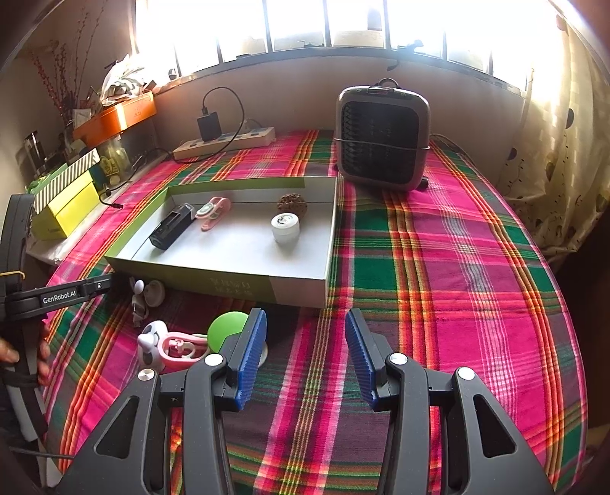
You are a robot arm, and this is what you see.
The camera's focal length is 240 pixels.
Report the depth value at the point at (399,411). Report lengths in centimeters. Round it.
It's about 5 cm away.
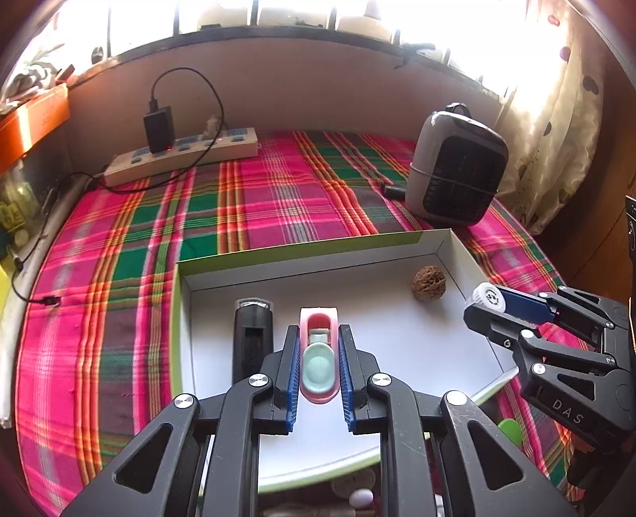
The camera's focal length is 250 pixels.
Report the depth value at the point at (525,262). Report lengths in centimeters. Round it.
It's about 26 cm away.
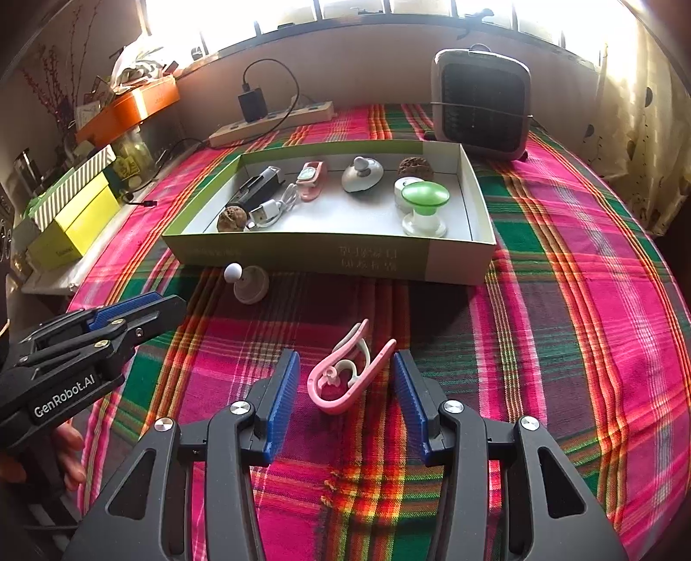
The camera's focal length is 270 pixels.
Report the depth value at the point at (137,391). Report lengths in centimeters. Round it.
It's about 14 cm away.
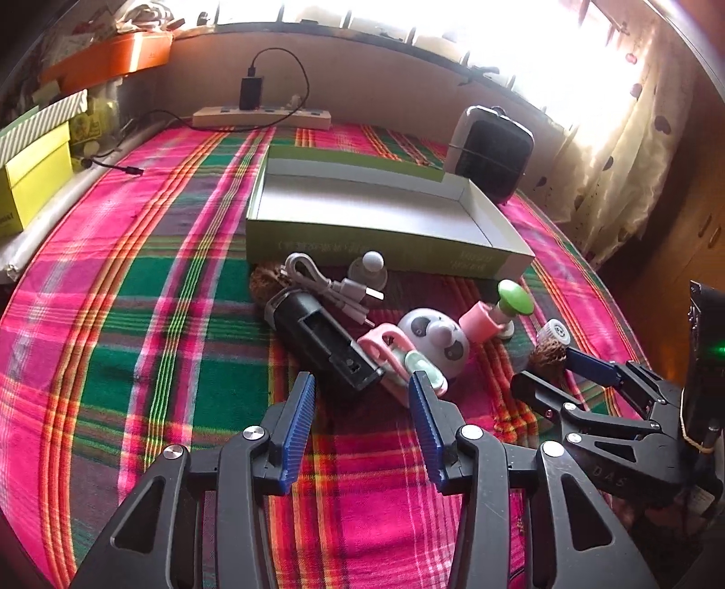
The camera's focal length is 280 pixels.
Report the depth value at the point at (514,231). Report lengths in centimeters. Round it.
It's about 24 cm away.
